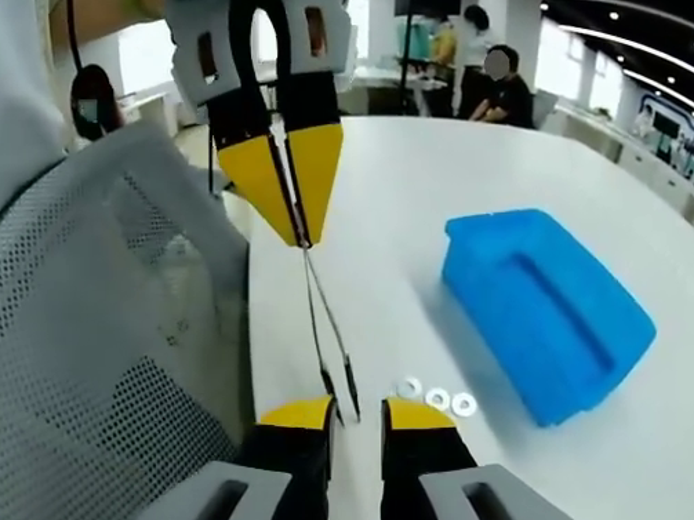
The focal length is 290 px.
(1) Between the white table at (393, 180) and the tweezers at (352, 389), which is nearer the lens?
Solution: That's the tweezers.
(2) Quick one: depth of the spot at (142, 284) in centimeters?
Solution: Estimated at 16.3cm.
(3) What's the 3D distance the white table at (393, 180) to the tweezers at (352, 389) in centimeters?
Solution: About 30.1cm.
